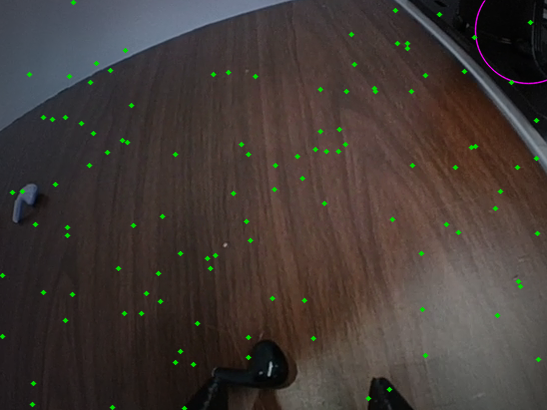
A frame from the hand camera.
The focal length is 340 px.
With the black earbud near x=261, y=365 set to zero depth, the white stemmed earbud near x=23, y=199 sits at 10.6 centimetres.
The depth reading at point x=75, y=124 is 27.4 centimetres.
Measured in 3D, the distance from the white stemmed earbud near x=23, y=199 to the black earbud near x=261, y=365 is 23.1 centimetres.
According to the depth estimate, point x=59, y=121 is 29.1 centimetres from the camera.
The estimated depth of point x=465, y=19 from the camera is 18.8 centimetres.
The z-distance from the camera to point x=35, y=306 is 16.8 centimetres.
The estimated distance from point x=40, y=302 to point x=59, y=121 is 20.4 centimetres.
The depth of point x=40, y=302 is 16.9 centimetres.
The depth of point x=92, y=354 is 14.2 centimetres.
